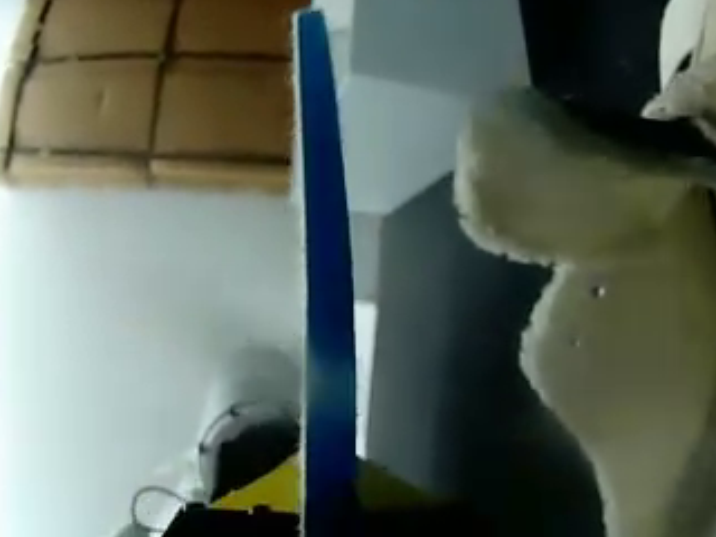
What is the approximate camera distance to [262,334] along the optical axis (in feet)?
4.772

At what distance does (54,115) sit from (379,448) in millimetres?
1389

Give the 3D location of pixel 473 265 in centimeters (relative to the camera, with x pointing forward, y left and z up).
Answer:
(41.2, -10.1, 0.4)

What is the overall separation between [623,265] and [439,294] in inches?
13.71

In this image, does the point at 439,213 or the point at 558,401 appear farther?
the point at 439,213

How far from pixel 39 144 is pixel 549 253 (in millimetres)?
1578

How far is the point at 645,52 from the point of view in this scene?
20.7 cm

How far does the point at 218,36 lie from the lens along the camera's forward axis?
4.435ft

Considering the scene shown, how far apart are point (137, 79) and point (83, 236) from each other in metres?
0.529

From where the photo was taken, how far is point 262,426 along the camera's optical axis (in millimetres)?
265

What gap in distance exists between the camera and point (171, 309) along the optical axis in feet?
4.564

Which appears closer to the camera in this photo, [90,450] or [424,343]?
[424,343]

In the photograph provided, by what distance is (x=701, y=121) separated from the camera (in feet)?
0.304

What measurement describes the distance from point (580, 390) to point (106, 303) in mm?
1486

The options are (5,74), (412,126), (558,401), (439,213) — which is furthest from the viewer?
(5,74)

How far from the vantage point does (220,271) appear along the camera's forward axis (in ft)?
4.689

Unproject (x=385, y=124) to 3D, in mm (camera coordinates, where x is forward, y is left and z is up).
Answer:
(367, -23, 115)

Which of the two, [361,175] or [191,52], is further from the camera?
[191,52]

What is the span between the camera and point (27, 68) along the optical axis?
3.992 feet

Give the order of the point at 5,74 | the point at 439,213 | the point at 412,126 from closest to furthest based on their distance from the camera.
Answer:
the point at 412,126 → the point at 439,213 → the point at 5,74

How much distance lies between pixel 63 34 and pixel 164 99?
1.616 feet

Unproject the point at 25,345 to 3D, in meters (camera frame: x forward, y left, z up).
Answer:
(1.270, 1.086, -0.242)

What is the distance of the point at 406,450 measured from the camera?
0.526 m
